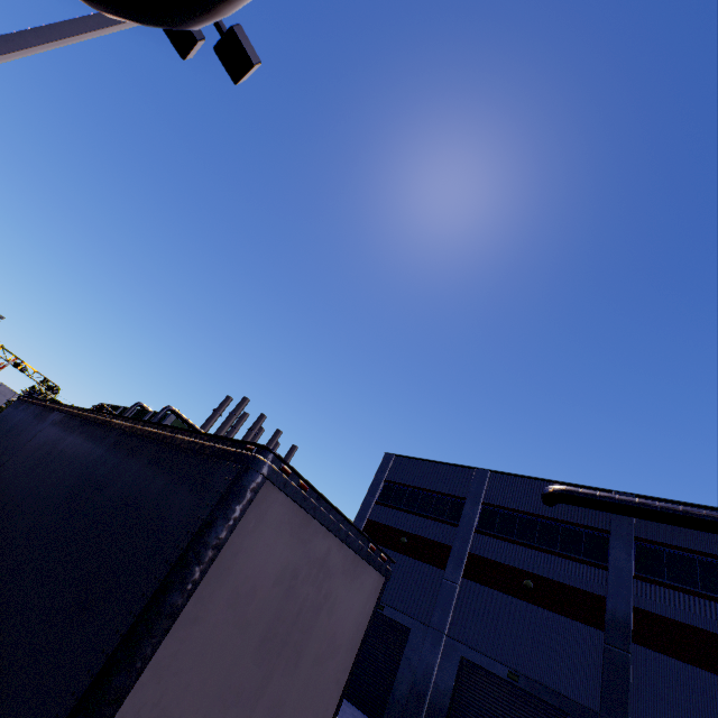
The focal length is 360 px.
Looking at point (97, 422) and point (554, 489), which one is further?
point (554, 489)

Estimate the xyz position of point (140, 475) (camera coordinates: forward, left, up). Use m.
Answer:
(4.05, 2.46, -1.31)

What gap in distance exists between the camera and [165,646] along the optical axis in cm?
251

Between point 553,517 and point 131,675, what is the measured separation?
77.8 ft

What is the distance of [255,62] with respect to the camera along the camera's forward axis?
6.70 m

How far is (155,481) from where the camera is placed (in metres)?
3.78

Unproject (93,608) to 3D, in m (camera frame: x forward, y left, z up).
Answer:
(2.84, 2.10, -1.97)

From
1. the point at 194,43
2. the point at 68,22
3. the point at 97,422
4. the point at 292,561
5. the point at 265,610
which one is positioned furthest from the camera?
the point at 194,43

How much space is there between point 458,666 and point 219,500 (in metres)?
22.0

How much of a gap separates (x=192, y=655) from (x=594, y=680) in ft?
69.0

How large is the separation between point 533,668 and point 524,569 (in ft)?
14.0

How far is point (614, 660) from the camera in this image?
15.6 metres

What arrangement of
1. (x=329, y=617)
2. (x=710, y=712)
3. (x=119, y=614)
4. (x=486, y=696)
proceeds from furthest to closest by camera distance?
(x=486, y=696) → (x=710, y=712) → (x=329, y=617) → (x=119, y=614)

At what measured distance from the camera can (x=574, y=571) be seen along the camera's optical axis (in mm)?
18688

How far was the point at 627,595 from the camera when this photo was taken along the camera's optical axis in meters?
16.9

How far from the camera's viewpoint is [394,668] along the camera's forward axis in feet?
65.4

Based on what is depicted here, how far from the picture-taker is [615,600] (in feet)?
55.7

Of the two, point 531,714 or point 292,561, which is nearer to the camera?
point 292,561

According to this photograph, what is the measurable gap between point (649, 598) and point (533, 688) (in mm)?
6746

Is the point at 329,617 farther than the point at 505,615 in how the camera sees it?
No

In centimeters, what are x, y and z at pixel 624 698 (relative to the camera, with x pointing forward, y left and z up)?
(1477, -1091, -1396)

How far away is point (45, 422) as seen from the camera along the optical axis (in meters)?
8.28

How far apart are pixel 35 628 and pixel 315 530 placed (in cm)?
243
